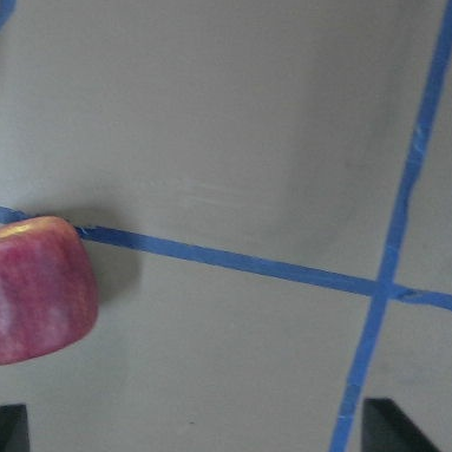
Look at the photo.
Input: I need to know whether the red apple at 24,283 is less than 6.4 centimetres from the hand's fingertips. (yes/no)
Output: no
